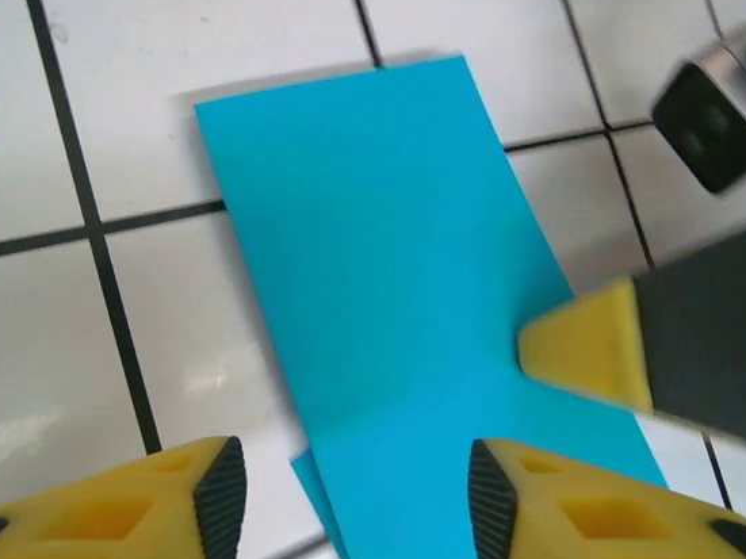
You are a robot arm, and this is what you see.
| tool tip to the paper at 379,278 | 7.7 centimetres |
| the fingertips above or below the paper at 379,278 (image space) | below |
